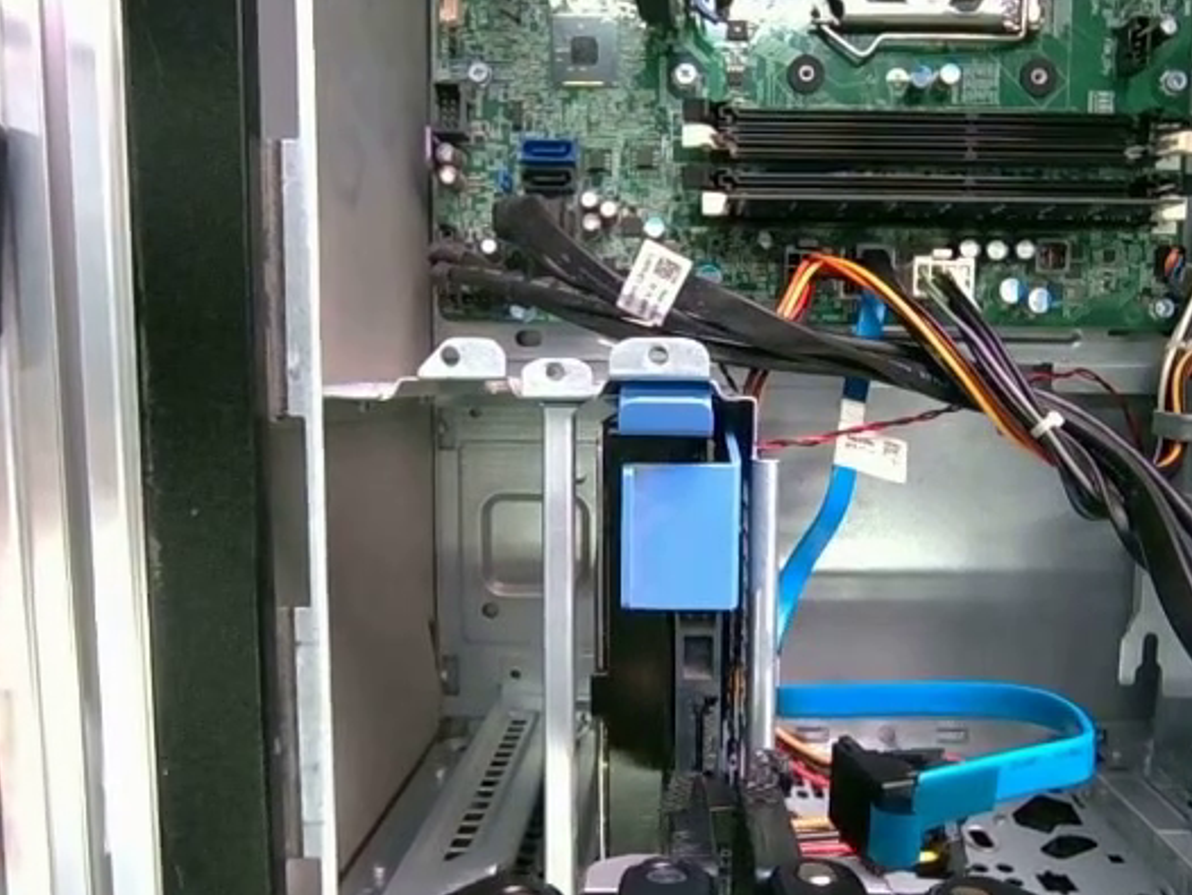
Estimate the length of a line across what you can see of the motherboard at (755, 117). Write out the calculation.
Real span ≈ 23.7 cm
Endpoints: (433, 117), (1190, 117)
Span in pixels = 1190 − 433 = 757 px
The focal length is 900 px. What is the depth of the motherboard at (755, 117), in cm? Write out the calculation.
Distance = focal length × real span ÷ span in pixels = 900 × 23.7 ÷ 757 = 28.2 cm
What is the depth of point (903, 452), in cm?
26.3
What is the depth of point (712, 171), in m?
0.276
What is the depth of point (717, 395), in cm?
16.0
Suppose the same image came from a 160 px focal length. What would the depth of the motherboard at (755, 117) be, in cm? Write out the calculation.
Distance = focal length × real span ÷ span in pixels = 160 × 23.7 ÷ 757 = 5.0 cm
